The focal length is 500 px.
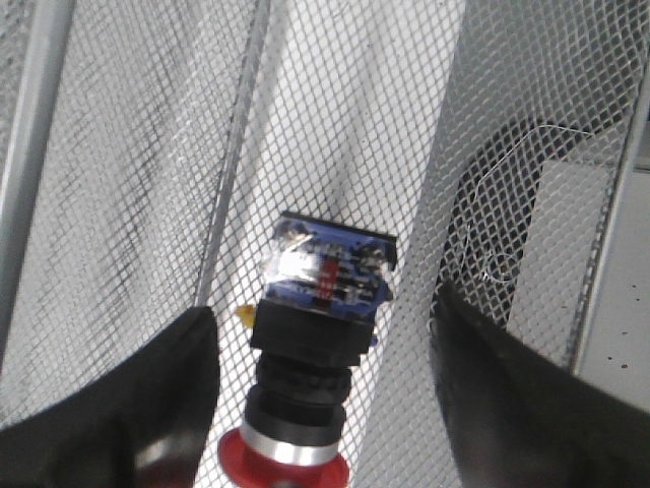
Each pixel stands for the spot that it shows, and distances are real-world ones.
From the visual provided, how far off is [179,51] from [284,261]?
15.0cm

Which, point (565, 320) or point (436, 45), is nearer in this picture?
point (565, 320)

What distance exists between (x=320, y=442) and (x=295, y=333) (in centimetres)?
3.0

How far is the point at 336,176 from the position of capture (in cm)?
25.2

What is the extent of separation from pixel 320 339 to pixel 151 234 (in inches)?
5.35

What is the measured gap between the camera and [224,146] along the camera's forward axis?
0.249m

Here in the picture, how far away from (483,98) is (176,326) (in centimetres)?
20.0

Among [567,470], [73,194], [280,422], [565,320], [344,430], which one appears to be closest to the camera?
[567,470]

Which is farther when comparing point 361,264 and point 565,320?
point 565,320

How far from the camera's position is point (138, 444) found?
0.075m

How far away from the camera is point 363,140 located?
251 mm

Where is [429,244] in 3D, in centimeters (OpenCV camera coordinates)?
(5.3, 1.2, 25.5)

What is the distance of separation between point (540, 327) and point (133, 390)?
0.575 feet

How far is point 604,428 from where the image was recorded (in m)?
0.067

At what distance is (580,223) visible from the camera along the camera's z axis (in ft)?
0.637

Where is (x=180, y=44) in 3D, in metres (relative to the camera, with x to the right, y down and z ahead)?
(-0.070, -0.085, 0.241)

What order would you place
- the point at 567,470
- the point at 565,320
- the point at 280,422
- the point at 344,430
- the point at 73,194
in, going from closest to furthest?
the point at 567,470
the point at 280,422
the point at 565,320
the point at 73,194
the point at 344,430

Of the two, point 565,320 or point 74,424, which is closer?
point 74,424

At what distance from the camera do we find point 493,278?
0.823 feet

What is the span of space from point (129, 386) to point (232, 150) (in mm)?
183

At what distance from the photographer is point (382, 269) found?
0.139m

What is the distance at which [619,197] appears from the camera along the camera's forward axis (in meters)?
0.169

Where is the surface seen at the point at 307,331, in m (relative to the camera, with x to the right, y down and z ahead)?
(-0.005, 0.031, 0.140)
